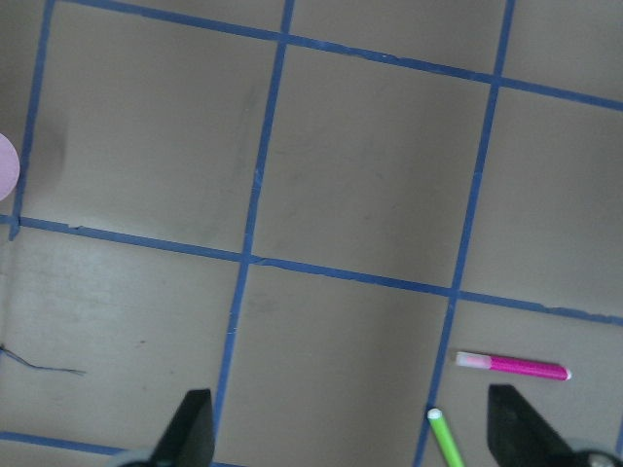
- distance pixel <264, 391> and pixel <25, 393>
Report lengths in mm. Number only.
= 263
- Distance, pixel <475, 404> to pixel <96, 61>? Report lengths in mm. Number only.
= 566
